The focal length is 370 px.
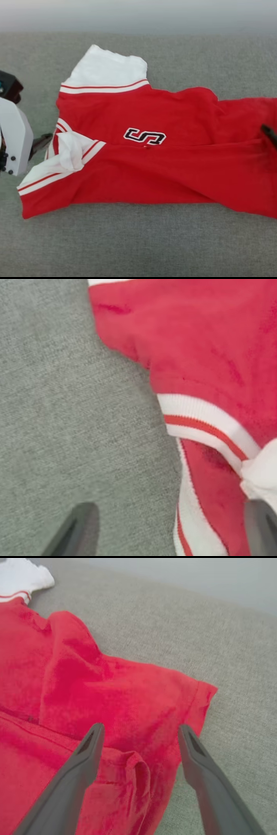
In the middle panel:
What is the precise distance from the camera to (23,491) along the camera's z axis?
173 millimetres

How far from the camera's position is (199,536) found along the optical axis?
5.97 inches

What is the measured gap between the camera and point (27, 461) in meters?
0.176

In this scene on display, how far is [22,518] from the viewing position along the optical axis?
170 mm

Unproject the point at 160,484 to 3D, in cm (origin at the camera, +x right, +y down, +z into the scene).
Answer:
(1.0, 3.1, 16.5)

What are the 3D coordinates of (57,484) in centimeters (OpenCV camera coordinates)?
(-3.7, 3.1, 17.2)

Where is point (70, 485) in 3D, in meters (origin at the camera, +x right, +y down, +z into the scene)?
(-0.031, 0.031, 0.171)

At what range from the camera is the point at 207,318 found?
0.166m

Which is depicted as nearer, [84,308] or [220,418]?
[220,418]

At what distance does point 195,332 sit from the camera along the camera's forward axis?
0.165 meters

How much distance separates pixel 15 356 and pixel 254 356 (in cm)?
11.5

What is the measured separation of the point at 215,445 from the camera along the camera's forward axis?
15.2cm

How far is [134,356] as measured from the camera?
172mm

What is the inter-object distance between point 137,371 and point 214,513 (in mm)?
75

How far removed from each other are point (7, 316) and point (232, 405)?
0.398 feet

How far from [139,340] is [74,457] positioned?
0.200 feet

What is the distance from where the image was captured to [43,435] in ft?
0.585

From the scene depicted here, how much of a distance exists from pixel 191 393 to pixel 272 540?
8.7 cm

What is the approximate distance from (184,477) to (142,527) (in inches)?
1.18
